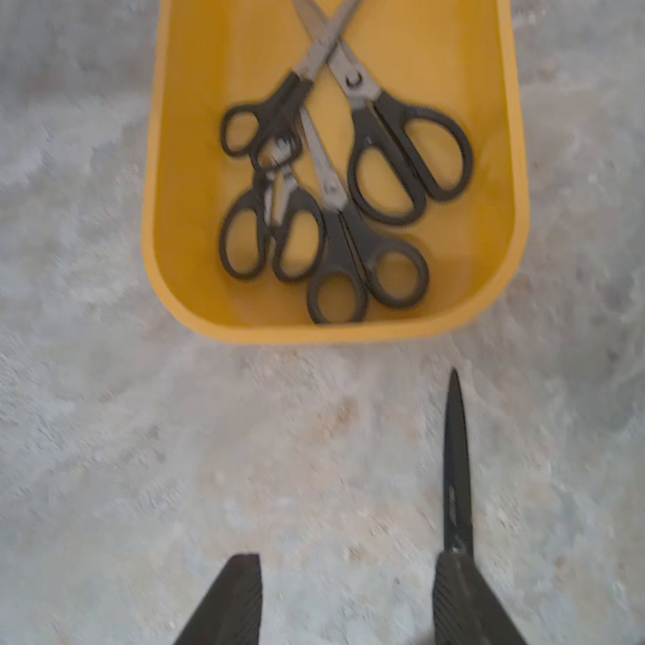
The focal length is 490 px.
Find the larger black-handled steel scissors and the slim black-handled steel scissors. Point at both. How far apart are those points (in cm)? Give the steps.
Larger black-handled steel scissors: pixel (277, 109), depth ≈ 29.3 cm
Slim black-handled steel scissors: pixel (384, 115), depth ≈ 28.2 cm
Offset in the image plane ≈ 6.4 cm
Depth offset = 29.3 − 28.2 = 1.1 cm
Total distance = √(offset in the image plane² + depth offset²) = √(6.4² + 1.1²) = 6.5 cm
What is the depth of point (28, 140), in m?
0.33
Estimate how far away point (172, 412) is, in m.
0.27
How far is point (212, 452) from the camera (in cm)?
26.1
